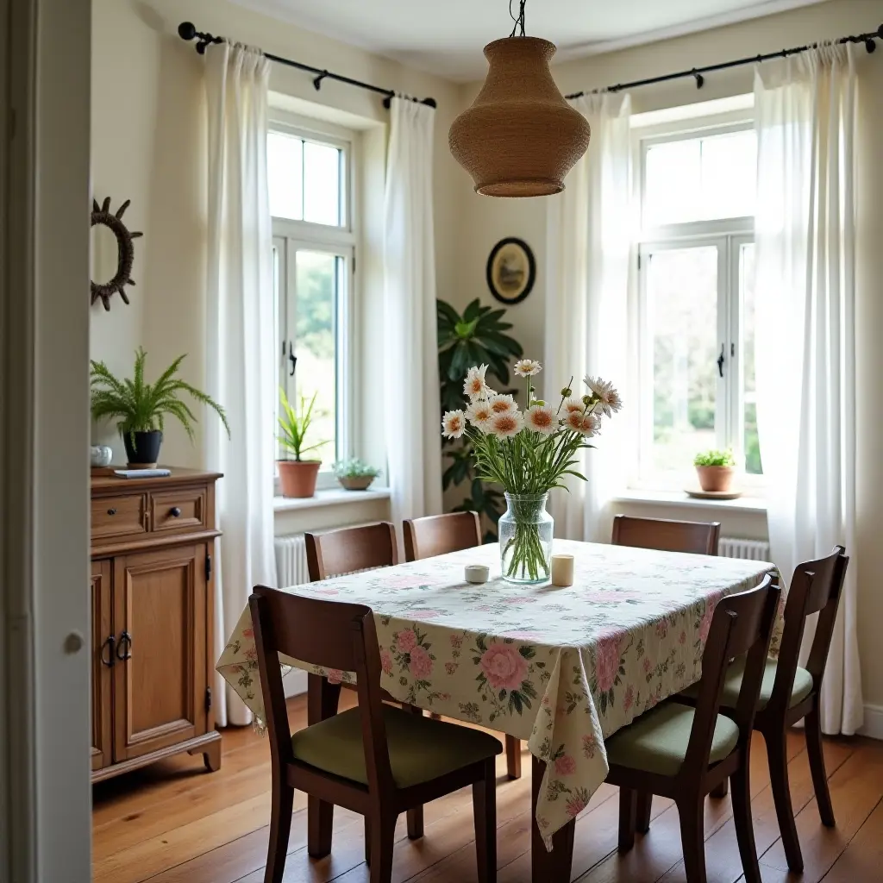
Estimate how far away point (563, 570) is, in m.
2.754
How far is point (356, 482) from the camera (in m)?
4.594
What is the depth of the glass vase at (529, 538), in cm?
278.3
